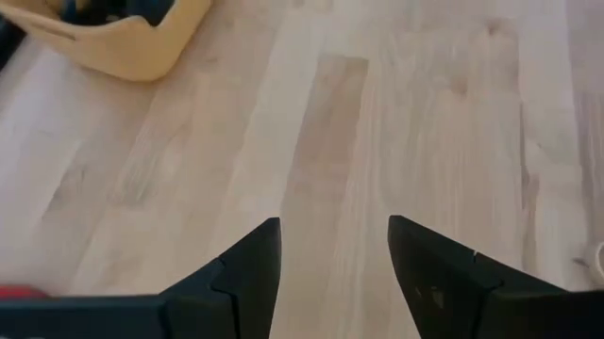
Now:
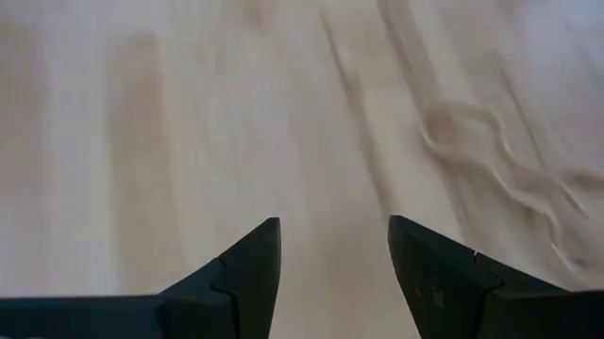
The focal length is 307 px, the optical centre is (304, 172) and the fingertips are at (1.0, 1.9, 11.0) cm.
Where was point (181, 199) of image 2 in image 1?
[346, 213]
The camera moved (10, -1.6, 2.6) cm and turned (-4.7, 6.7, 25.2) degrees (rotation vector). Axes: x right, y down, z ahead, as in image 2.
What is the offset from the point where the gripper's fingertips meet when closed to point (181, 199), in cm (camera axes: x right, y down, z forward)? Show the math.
In image 1: (346, 213)
Lens distortion: small
With the camera's turn undone = (346, 213) rotated by (4.7, -6.7, -25.2) degrees = (319, 174)
Parallax in x = 319 - 181 = 138 px
Pixels from centre = 319 - 304 = 15 px
Depth = (focal length × move right - pixels from centre × move ahead) / parallax = (307 × 10 - 15 × 2.6) / 138 = (3070 - 39) / 138 = 3031 / 138 = 22.0 cm
Right of the camera = (x - centre x) × depth / focal length = (181 - 304) × 22.0 / 307 = -8.8 cm
Down from the camera = (y - centre y) × depth / focal length = (199 - 172) × 22.0 / 307 = 1.9 cm
Offset = (right, down, depth) - fingertips = (-8.8, 1.9, 22.0) - (1.0, 1.9, 11.0) = (-9.8, 0.0, 11.0) cm
Would the fingertips close on that exact spot? no
